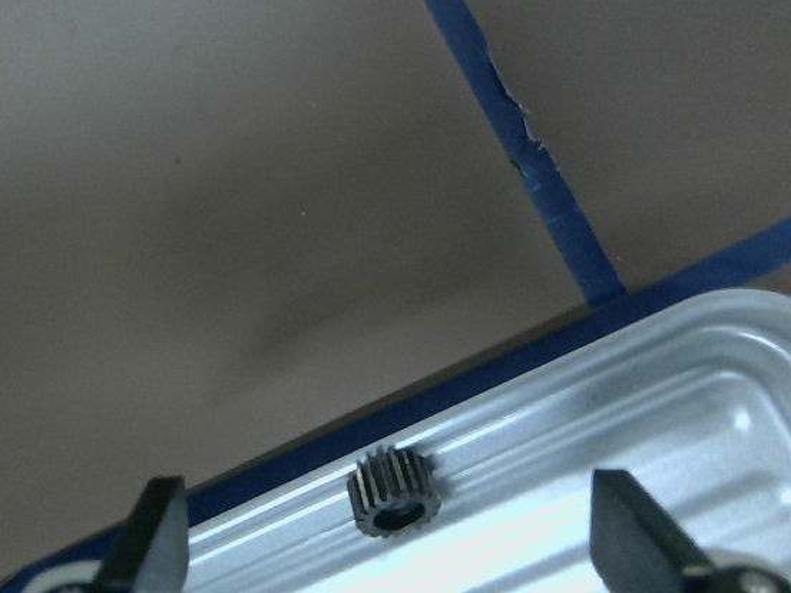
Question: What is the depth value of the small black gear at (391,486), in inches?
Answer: 6.3 in.

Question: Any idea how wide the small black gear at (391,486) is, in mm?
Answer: Looks like 20 mm.

